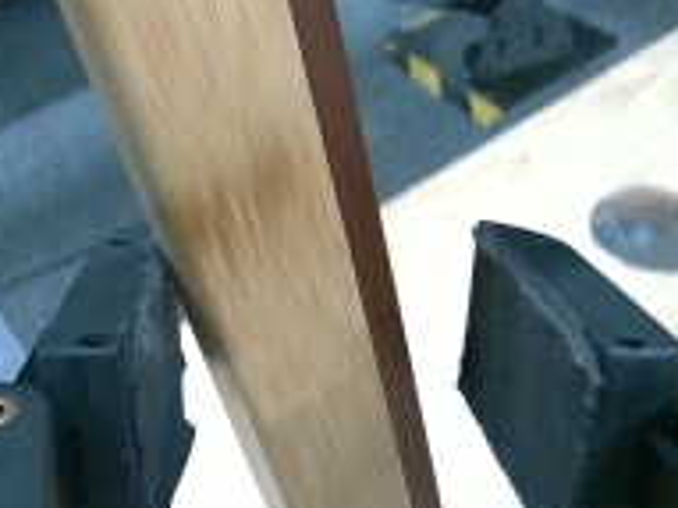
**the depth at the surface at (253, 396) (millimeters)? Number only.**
89

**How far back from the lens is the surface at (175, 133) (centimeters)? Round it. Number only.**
8

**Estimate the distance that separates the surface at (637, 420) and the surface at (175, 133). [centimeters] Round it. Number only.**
6

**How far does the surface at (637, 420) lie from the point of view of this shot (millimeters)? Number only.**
80

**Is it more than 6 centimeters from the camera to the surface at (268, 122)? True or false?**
true

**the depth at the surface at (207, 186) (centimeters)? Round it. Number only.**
8

